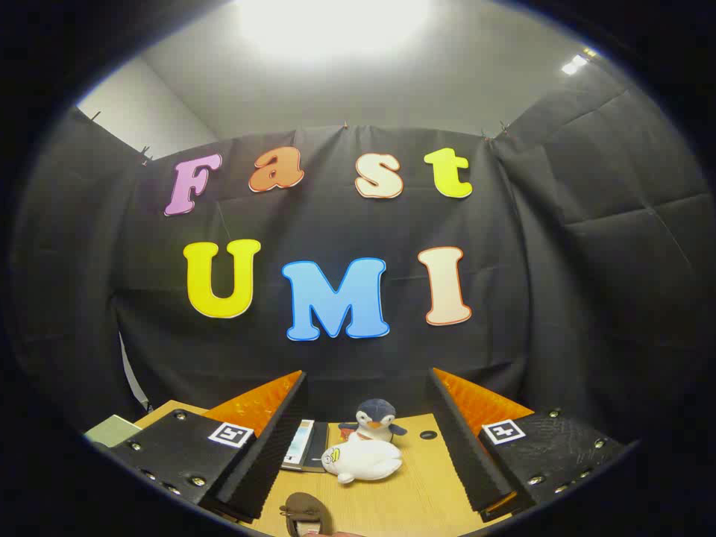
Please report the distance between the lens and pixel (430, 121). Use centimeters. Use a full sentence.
The z-distance from the camera to pixel (430, 121) is 169.9 cm.
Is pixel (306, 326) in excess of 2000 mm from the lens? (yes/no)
No.
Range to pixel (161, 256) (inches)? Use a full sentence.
In this image, the depth of pixel (161, 256) is roughly 31.8 in.
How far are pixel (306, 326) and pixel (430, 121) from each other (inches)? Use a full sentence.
Pixel (306, 326) and pixel (430, 121) are 81.8 in apart.
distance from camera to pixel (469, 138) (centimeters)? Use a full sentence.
Pixel (469, 138) sits 94.7 cm from the camera.
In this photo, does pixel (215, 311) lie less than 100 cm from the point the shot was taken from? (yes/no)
Yes.
